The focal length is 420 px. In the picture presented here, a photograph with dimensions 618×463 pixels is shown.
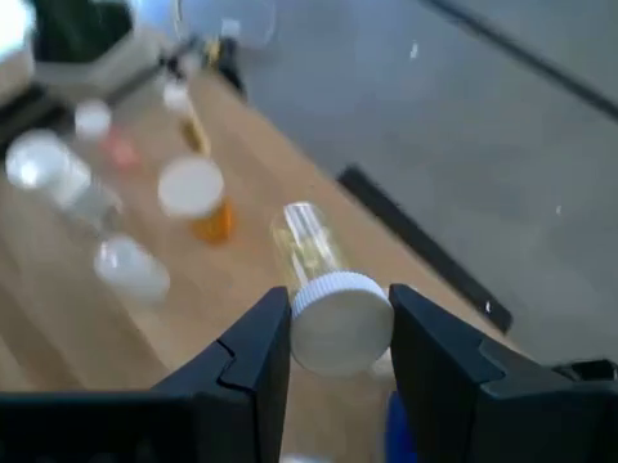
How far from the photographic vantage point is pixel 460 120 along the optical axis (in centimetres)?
156.3

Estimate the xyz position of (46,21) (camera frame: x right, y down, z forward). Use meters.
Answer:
(-0.267, -0.214, 0.414)

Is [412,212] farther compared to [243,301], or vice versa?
[412,212]

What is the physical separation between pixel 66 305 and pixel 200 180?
0.309m

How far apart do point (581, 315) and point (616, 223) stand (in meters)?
0.358

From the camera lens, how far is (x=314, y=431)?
28.2cm

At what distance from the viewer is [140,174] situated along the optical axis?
1.226 feet

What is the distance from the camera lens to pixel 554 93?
1.595 meters

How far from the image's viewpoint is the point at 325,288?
0.096 metres

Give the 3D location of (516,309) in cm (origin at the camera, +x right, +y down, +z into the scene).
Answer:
(63.8, 24.0, 128.6)

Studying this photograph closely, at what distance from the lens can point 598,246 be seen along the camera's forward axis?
135.4 cm

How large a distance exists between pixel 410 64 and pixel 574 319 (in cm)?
109.8

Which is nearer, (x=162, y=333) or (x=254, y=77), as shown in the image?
(x=162, y=333)

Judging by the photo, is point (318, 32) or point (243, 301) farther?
point (318, 32)

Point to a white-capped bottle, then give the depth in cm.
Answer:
(325,290), 9.5 cm

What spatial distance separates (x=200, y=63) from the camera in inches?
16.74

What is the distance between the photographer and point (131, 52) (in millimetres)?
448

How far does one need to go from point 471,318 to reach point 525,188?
4.321ft
